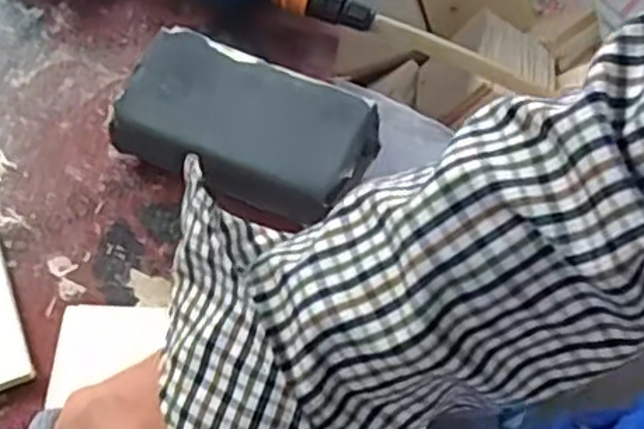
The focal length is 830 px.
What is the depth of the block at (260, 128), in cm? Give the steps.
Endpoints: (129, 75), (362, 179)
True size ≈ 14.4 cm
Apparent size = √((362 - 129)² + (179 - 75)²) = 255 px
Distance = focal length · true size / apparent size = 830 · 14.4 / 255 = 46.9 cm
